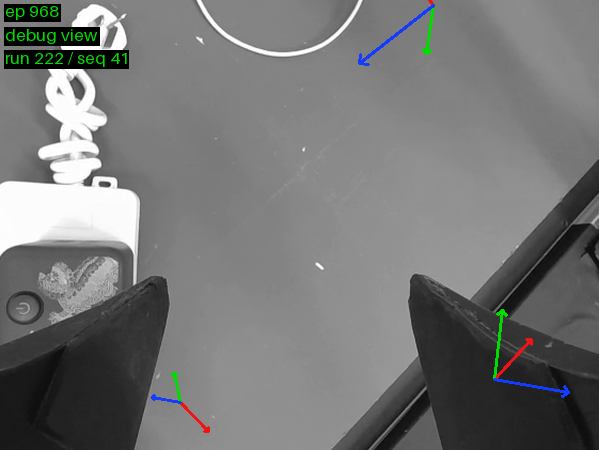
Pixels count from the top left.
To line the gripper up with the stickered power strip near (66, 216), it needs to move 132 mm left.
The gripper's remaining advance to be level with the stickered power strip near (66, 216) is 84 mm.
